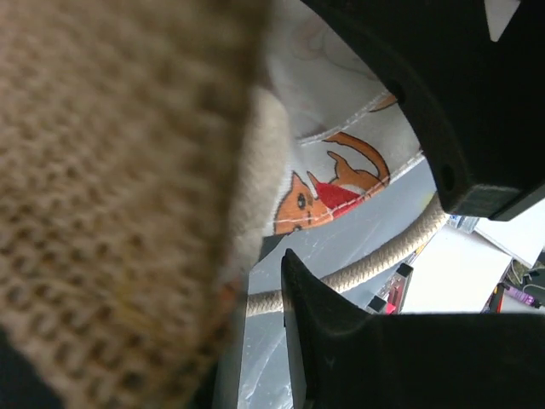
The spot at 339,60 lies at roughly 13.2 cm from the camera.
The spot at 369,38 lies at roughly 9.8 cm from the camera.
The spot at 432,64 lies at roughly 9.1 cm from the camera.
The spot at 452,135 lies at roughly 8.7 cm from the camera.
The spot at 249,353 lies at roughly 38.8 cm from the camera.
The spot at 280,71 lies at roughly 14.1 cm from the camera.
